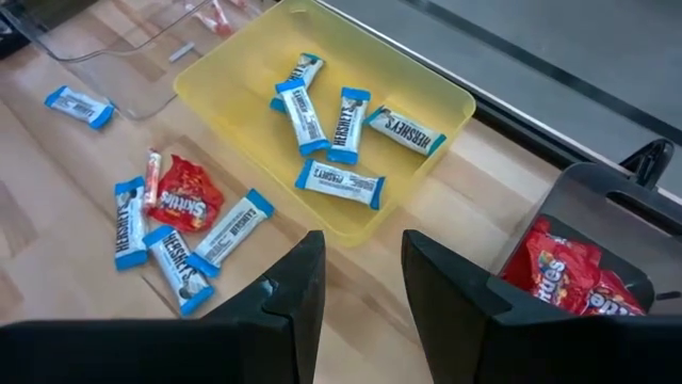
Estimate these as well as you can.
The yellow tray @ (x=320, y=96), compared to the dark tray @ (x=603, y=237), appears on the left side in the image.
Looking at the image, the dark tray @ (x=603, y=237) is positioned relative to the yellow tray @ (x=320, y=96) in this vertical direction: down.
